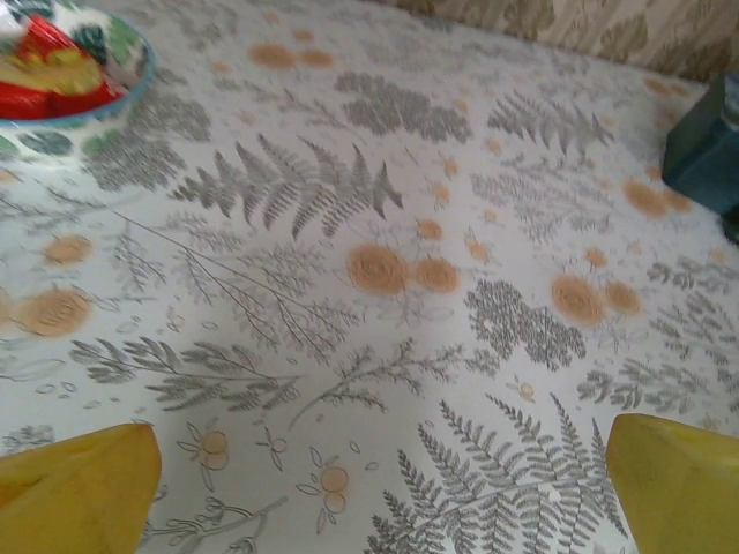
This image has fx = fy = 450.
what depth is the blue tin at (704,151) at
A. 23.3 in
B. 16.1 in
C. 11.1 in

B.

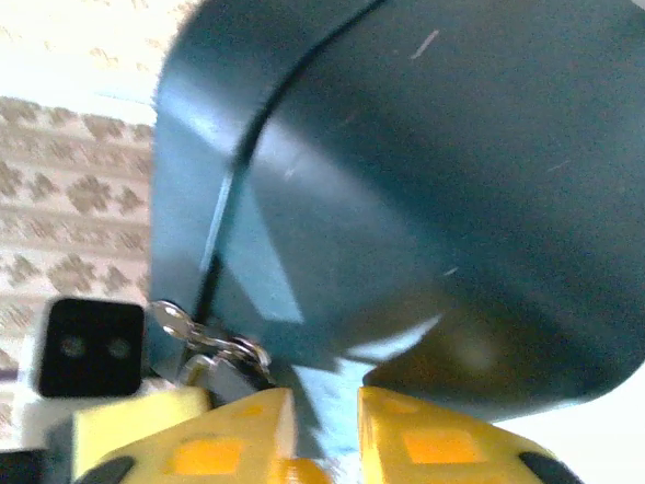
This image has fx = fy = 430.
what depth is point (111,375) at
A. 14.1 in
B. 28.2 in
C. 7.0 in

C.

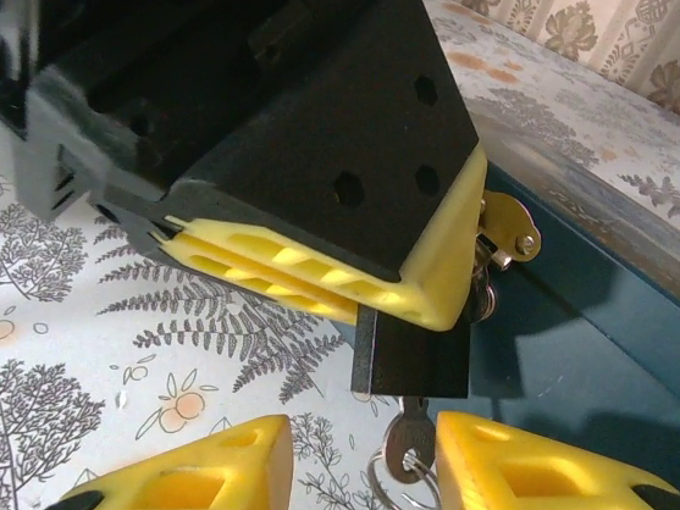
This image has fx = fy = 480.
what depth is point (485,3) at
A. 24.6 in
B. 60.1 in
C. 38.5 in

A.

